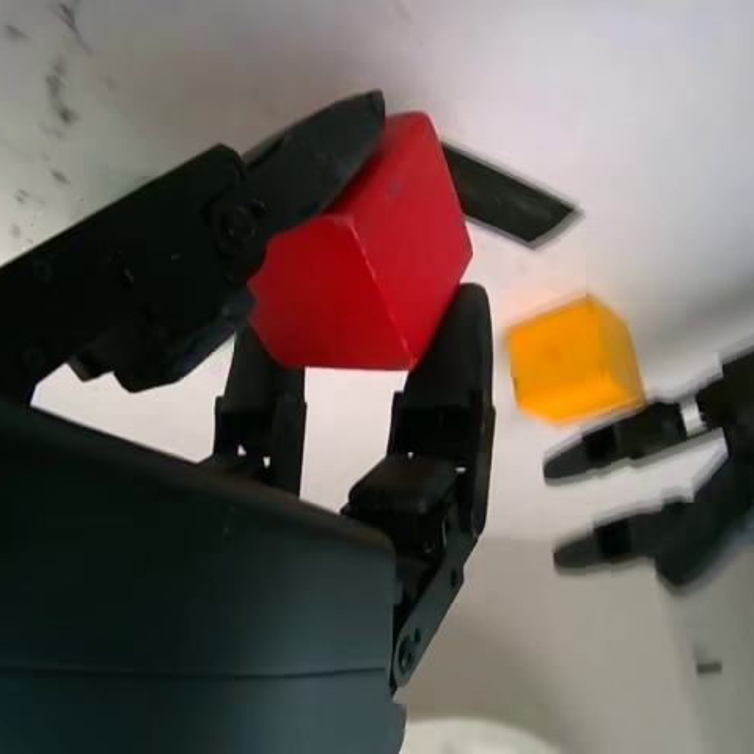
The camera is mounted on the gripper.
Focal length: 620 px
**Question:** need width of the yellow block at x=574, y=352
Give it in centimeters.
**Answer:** 6.0 cm.

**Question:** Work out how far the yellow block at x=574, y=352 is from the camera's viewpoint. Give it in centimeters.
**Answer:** 29.6 cm.

